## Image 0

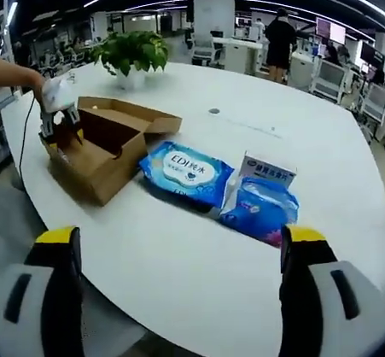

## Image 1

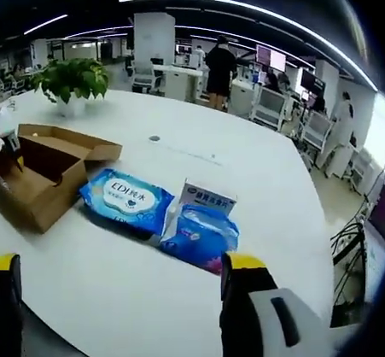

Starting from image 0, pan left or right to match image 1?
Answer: right
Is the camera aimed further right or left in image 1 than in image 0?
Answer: right
